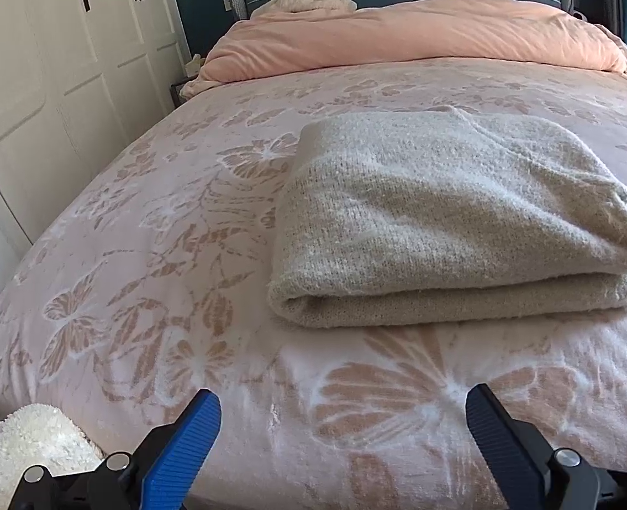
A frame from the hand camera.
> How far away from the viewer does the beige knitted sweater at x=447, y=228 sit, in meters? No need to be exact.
0.18 m
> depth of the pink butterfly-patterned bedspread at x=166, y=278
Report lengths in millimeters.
266 mm
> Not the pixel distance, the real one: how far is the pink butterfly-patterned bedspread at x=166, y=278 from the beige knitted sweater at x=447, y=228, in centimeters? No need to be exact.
22 cm
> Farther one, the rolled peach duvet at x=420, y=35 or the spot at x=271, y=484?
The rolled peach duvet at x=420, y=35
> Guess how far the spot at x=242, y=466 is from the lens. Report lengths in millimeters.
154 mm
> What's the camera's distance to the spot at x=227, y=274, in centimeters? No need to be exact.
25 cm
